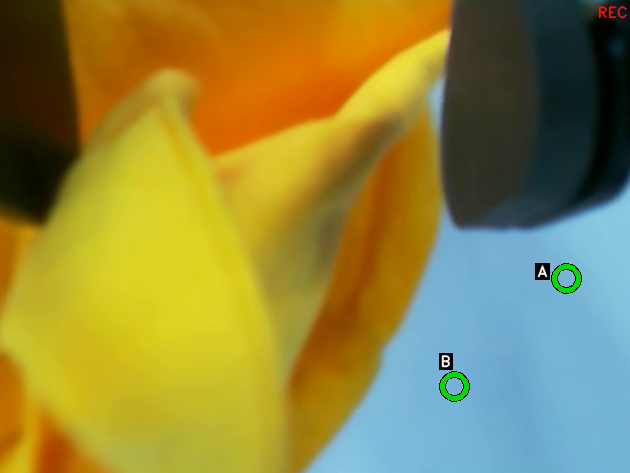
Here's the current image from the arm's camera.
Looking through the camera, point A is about 0.255 meters away.
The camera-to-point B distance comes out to 0.243 meters.
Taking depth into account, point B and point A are 0.052 meters apart.
